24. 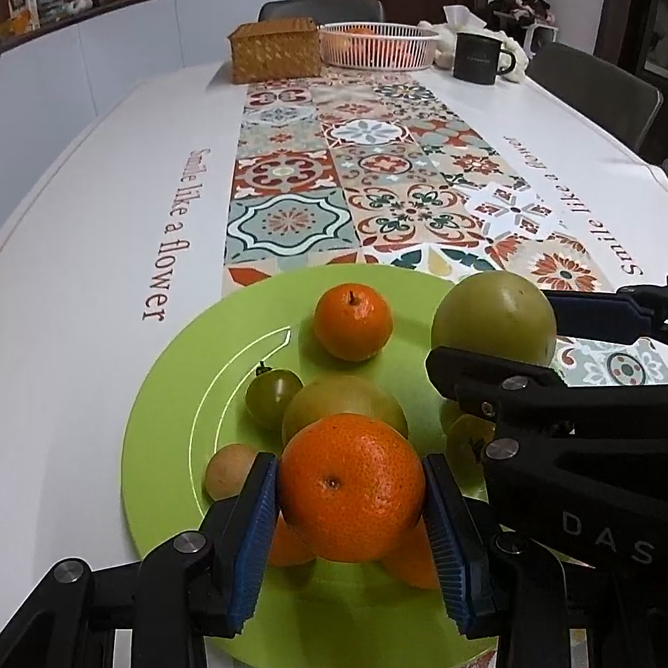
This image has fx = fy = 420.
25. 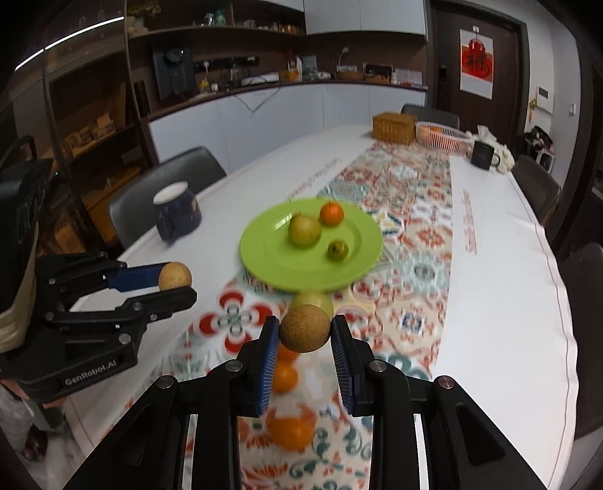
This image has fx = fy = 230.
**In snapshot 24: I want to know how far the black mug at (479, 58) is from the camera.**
Relative to the camera, the black mug at (479, 58) sits at a depth of 0.602 metres.

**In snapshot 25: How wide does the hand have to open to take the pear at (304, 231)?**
The real width of the pear at (304, 231) is roughly 0.048 metres.

